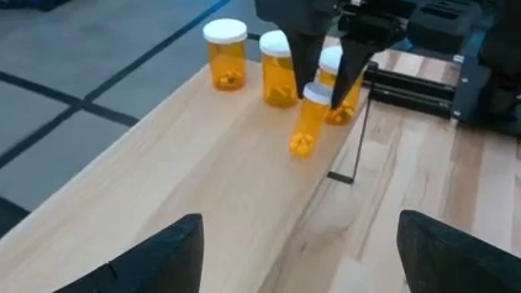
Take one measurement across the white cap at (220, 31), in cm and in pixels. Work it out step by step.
Real size: about 4.5 cm
Opposite edges: (203, 31), (246, 31)
Size in pixels = 246 - 203 = 43 px
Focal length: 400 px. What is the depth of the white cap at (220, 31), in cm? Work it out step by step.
Distance = focal length * real size / size in pixels = 400 * 4.5 / 43 = 41.9 cm
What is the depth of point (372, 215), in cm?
50.5
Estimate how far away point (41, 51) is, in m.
2.53
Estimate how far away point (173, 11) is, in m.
2.96
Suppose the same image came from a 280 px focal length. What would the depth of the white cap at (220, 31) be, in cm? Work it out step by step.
Distance = focal length * real size / size in pixels = 280 * 4.5 / 43 = 29.3 cm
